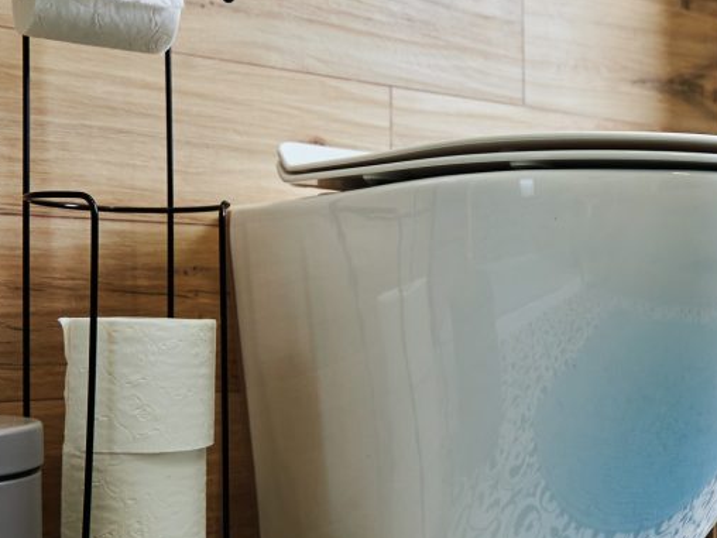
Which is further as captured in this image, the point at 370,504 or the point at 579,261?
the point at 370,504

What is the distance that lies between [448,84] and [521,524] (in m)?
0.68

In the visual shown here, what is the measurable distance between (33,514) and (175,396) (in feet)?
0.63

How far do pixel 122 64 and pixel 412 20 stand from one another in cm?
39

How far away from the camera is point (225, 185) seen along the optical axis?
50.2 inches

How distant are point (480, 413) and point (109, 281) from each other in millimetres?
470

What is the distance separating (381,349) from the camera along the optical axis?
3.21 ft

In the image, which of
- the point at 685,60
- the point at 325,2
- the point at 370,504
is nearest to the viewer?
the point at 370,504

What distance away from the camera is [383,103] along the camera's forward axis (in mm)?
1399

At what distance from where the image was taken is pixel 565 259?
87 cm

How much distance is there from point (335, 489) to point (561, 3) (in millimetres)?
821

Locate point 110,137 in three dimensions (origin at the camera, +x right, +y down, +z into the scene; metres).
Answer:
(-0.26, -0.14, 1.21)

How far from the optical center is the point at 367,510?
41.0 inches

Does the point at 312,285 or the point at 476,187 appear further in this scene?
the point at 312,285

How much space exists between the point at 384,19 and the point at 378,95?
0.10 m

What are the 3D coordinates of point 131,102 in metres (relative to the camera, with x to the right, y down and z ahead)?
(-0.24, -0.18, 1.22)

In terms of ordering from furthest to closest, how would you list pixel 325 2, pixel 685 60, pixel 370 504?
pixel 685 60
pixel 325 2
pixel 370 504

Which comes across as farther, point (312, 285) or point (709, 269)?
point (312, 285)

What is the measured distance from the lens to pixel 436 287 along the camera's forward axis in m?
0.92

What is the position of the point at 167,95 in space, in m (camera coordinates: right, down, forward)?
(-0.18, -0.17, 1.12)

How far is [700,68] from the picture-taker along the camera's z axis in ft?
5.66

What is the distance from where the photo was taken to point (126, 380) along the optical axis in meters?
0.98

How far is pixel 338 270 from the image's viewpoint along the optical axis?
1015mm
